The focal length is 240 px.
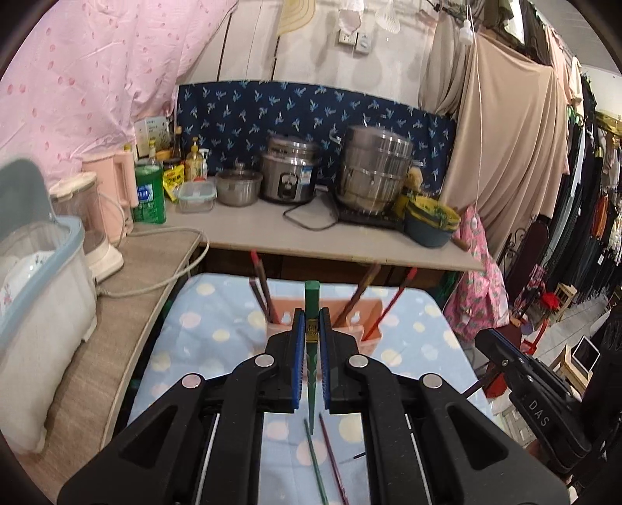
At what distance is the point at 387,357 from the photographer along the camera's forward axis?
0.44m

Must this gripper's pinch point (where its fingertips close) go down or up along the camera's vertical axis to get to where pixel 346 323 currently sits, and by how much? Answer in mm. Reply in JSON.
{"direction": "down", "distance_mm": 83}

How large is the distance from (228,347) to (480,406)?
1.755ft

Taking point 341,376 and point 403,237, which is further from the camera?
point 403,237

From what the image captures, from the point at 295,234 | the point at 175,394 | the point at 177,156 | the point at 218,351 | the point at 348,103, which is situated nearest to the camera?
the point at 175,394

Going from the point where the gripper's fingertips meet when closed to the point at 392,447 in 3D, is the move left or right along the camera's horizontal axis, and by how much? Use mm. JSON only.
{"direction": "right", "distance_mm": 20}

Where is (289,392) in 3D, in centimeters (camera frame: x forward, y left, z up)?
(6.7, 0.7, -4.5)

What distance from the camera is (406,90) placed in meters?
1.02

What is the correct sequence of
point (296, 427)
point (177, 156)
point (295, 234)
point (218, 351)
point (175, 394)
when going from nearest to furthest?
point (175, 394)
point (296, 427)
point (218, 351)
point (295, 234)
point (177, 156)

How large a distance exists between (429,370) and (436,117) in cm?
118.2

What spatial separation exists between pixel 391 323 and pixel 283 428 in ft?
1.14

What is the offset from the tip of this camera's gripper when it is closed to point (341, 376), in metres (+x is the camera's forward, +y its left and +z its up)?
(-0.056, -0.011, -0.008)

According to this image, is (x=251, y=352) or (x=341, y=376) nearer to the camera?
(x=341, y=376)

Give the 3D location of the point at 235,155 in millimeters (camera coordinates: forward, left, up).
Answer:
(1099, 385, 488)

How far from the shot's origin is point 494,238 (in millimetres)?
1152

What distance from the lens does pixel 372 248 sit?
2.527ft

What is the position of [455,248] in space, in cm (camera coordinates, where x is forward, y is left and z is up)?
(92.0, -63.2, 1.6)

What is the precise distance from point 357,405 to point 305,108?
1.15 meters

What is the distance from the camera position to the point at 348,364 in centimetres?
7.6

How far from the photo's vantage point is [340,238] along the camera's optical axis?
790 millimetres

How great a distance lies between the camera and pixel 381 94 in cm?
103.6

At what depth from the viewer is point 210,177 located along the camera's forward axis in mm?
1090

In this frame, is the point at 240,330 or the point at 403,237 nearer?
the point at 240,330

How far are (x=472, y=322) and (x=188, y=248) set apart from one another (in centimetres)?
120.1

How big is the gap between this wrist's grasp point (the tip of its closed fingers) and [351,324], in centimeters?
29.2

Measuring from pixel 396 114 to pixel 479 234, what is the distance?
72.9cm

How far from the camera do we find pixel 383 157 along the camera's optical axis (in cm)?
76.5
